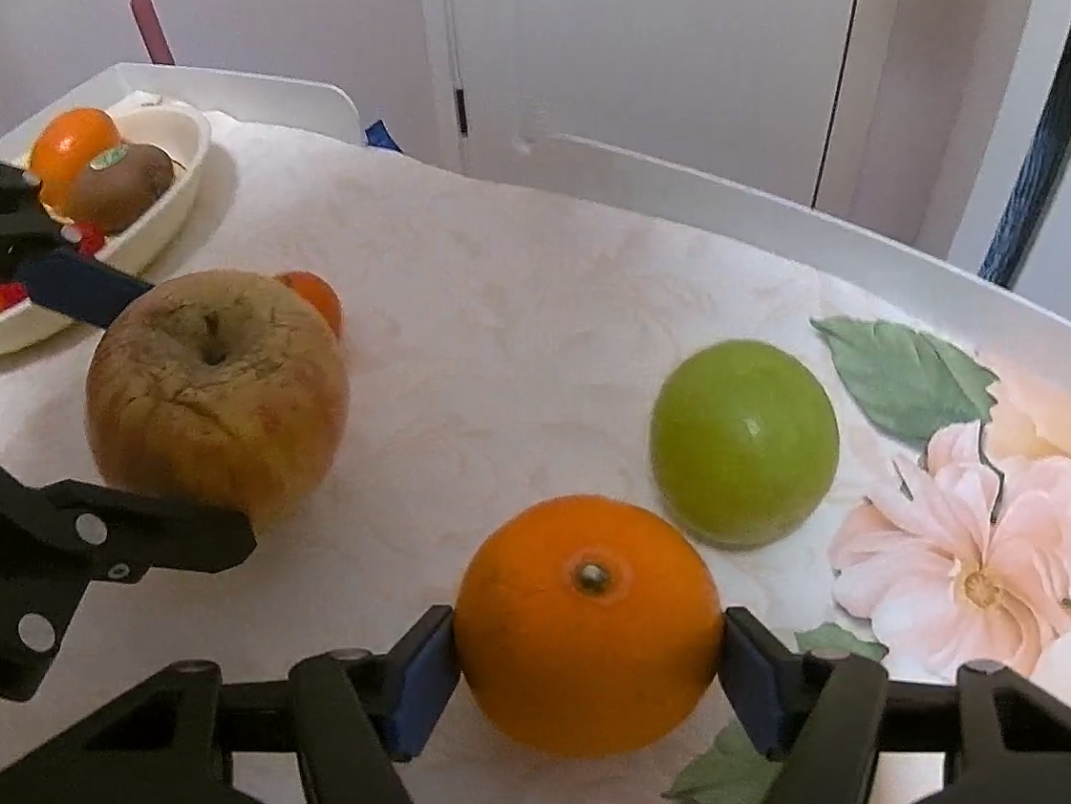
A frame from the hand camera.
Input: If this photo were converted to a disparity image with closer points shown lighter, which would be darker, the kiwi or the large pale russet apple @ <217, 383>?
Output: the kiwi
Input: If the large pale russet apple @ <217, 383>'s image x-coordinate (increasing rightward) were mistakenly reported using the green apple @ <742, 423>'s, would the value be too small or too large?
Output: too large
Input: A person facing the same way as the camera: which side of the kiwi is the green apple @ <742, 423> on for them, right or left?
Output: right
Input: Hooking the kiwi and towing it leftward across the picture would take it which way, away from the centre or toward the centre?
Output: away from the centre
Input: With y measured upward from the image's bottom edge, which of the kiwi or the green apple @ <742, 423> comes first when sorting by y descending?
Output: the kiwi
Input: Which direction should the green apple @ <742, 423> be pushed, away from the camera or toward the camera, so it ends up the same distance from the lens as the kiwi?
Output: away from the camera
